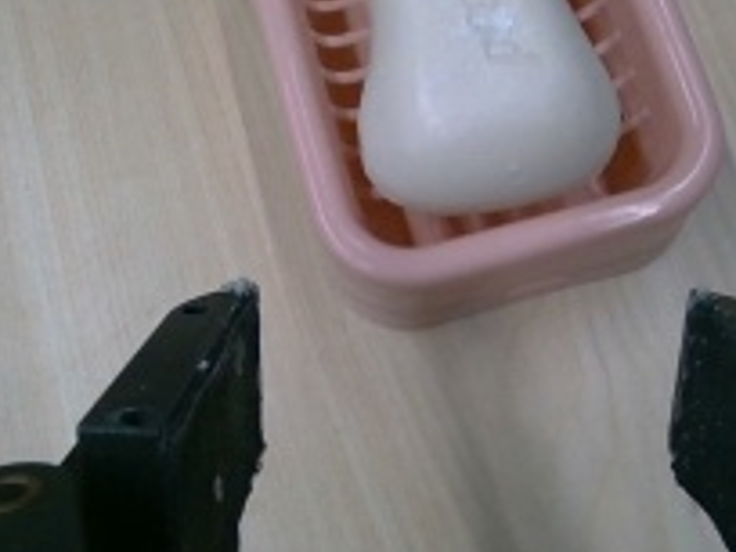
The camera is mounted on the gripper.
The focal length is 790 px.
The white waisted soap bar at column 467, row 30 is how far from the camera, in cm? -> about 14.7 centimeters
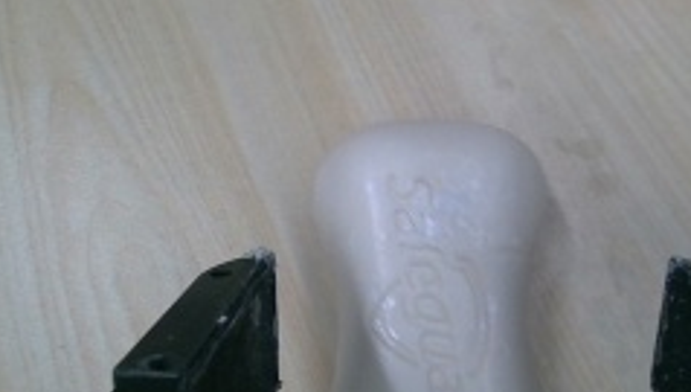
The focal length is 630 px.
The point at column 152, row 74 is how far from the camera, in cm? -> about 17.8 centimeters
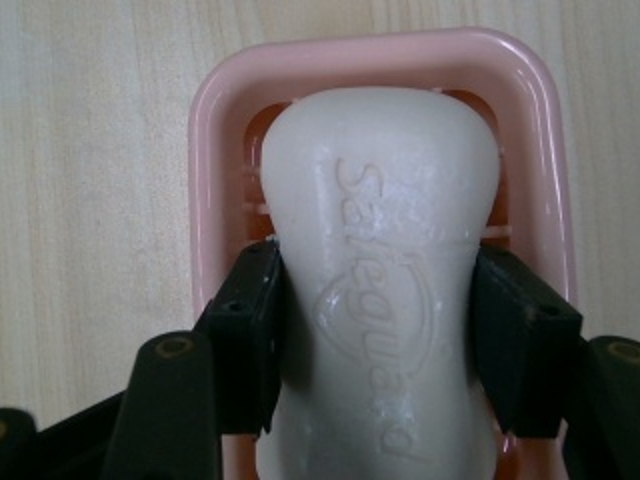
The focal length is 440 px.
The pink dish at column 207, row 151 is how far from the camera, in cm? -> about 9.9 centimeters
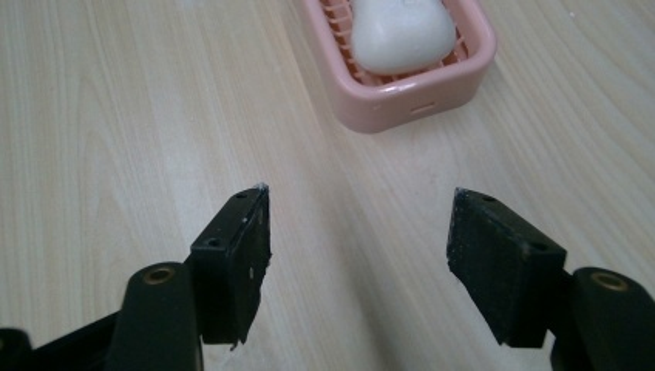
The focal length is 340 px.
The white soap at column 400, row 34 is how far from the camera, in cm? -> about 15.5 centimeters
